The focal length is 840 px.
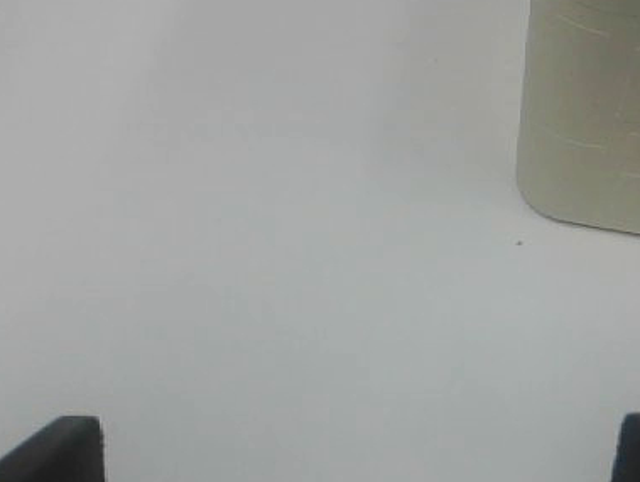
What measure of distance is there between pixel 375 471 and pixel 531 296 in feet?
0.41

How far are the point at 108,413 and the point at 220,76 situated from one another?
0.24 m

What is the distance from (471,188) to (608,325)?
112mm

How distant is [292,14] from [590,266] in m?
0.28

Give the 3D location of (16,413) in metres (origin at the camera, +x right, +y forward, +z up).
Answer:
(-0.140, 0.398, -0.080)

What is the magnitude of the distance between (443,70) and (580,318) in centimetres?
20.5

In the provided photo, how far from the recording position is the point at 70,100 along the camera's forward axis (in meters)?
0.54

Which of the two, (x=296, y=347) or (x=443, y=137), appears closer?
(x=296, y=347)

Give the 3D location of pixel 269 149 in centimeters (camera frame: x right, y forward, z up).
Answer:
(-3.0, 50.7, 5.4)

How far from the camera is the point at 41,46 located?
580mm

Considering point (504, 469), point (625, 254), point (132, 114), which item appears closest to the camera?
point (504, 469)

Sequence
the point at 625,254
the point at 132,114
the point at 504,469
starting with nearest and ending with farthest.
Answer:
1. the point at 504,469
2. the point at 625,254
3. the point at 132,114

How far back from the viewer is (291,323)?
424 mm

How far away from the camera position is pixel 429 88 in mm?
537

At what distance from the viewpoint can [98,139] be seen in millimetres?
518

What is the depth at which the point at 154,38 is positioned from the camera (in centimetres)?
58.2

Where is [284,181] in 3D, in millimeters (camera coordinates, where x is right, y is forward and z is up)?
(-20, 489, 34)

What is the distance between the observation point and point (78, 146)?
1.686ft

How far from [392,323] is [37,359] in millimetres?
174

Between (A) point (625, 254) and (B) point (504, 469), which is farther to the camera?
(A) point (625, 254)

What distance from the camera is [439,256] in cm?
44.8

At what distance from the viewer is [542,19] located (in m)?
0.37

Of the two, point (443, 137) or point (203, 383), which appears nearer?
point (203, 383)
